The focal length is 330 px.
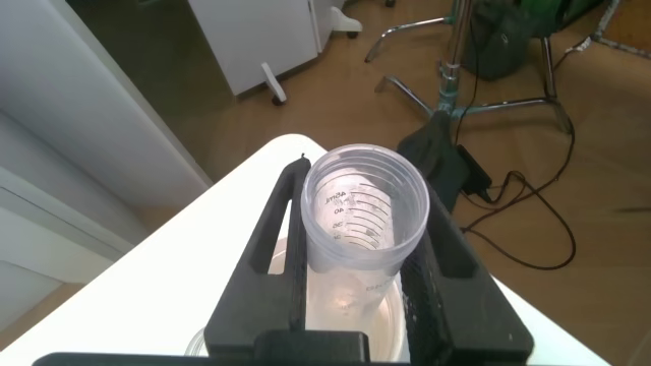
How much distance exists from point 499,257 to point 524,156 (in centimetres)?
36.3

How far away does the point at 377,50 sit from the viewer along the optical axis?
1405mm

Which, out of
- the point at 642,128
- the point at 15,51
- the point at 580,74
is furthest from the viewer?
the point at 580,74

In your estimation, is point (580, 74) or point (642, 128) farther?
point (580, 74)

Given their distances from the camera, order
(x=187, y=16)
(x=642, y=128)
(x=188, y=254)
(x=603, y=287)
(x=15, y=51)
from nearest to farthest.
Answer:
(x=188, y=254) < (x=15, y=51) < (x=603, y=287) < (x=642, y=128) < (x=187, y=16)

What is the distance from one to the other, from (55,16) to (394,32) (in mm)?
1095

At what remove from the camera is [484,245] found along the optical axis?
3.023 ft

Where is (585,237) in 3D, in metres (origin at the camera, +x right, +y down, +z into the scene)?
(0.724, 0.140, 0.902)

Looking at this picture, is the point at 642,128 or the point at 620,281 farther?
the point at 642,128

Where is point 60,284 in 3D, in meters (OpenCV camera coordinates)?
(-0.823, 0.306, 1.025)

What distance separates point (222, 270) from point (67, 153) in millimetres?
902

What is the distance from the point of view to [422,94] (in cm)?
125.6

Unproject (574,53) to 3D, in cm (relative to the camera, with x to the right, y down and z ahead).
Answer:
(95.5, -50.7, 124.1)

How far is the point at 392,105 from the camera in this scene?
4.104 ft

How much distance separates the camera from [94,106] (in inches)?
29.32

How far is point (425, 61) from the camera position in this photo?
4.394 feet

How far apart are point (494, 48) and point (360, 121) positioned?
526 mm

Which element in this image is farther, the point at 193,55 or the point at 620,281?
the point at 193,55

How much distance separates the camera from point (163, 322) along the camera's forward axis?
227 millimetres

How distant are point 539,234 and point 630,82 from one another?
2.351ft

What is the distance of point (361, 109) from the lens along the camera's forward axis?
1.259 meters

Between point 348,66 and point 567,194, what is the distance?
0.911 metres

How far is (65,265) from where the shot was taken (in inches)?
32.04
